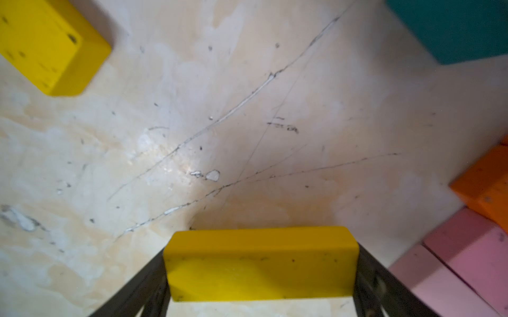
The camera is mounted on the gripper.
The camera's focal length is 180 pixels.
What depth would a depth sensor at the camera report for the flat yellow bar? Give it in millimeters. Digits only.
83
